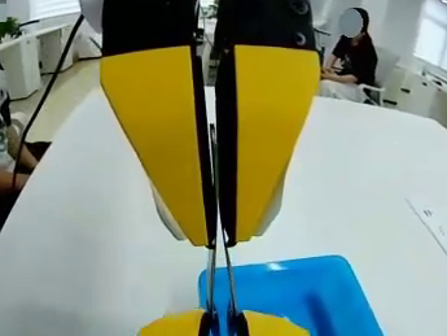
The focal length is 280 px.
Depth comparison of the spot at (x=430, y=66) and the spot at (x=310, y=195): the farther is the spot at (x=430, y=66).
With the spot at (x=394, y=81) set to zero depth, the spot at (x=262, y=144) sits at -11 ft.
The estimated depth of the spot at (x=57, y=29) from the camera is 10 ft.
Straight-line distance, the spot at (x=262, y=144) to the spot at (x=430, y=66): 18 ft.
